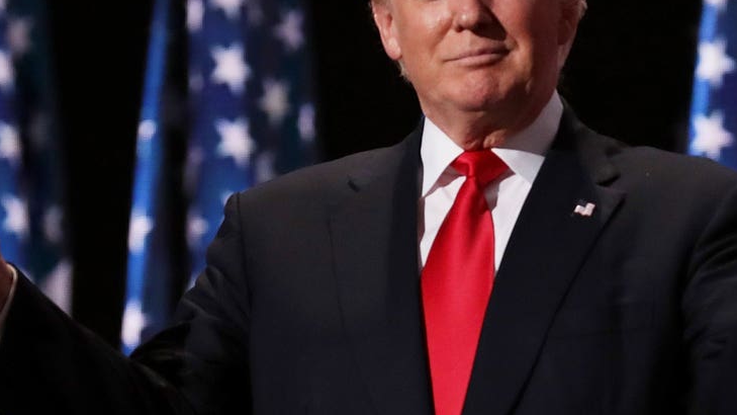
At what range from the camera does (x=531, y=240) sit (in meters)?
2.97

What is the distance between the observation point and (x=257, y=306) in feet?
10.5

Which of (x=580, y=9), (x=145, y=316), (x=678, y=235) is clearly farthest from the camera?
(x=145, y=316)

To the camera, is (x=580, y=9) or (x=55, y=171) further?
(x=55, y=171)

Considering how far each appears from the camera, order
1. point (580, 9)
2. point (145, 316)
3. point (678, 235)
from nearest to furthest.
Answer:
point (678, 235) < point (580, 9) < point (145, 316)

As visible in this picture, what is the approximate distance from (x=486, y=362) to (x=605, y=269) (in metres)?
0.19

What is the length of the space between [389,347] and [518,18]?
0.50 meters

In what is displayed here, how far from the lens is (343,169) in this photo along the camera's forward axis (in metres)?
3.44

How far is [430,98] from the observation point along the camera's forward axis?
3.28 m

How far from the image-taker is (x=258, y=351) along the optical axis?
123 inches

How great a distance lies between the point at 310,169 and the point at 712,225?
0.70 metres

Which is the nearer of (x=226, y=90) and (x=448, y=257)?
(x=448, y=257)

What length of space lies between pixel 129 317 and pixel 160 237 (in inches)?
12.0

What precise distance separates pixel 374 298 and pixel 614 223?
27 centimetres

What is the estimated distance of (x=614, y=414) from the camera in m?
2.78

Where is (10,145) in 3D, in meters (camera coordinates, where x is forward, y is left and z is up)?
(8.23, 1.05, 0.18)

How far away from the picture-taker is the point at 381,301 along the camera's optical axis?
118 inches

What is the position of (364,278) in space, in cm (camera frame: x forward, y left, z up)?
(307, 0, -8)

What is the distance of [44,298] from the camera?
2.99 metres

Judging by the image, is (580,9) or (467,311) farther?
(580,9)

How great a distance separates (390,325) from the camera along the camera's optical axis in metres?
2.96

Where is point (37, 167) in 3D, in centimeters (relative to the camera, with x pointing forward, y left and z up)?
(832, 98, 12)

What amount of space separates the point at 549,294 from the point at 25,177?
18.2 feet
